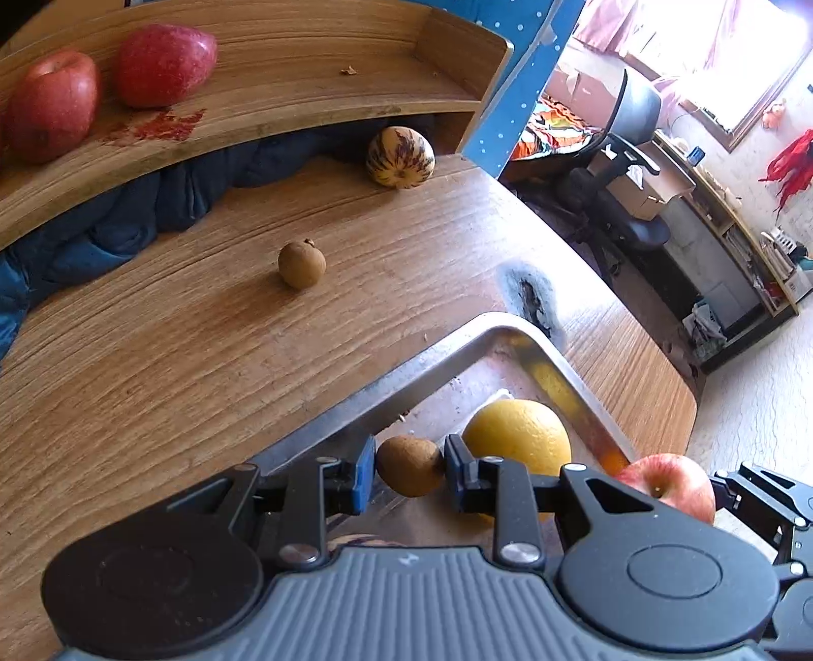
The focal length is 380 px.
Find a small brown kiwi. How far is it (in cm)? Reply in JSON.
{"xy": [300, 262], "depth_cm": 19.8}
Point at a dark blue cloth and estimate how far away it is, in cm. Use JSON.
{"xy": [102, 233], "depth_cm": 16.0}
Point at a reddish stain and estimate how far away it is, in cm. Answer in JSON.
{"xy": [165, 127], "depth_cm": 15.6}
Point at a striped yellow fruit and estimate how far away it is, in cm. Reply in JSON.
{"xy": [399, 154], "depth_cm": 25.3}
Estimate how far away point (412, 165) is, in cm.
26.0
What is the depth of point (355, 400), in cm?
17.8
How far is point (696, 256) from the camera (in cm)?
165.5
